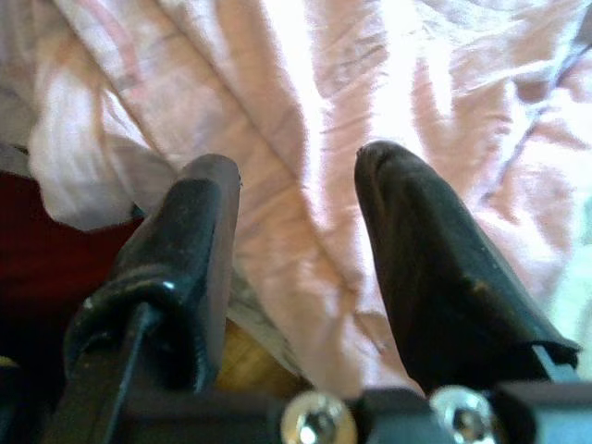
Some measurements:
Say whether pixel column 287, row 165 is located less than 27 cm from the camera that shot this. Yes.
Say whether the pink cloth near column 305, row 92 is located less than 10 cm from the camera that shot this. No.
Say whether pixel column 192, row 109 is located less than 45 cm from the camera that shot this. Yes.
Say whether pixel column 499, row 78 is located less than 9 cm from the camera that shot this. No.
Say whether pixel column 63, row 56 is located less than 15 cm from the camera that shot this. No.
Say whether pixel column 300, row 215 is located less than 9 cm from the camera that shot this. No.
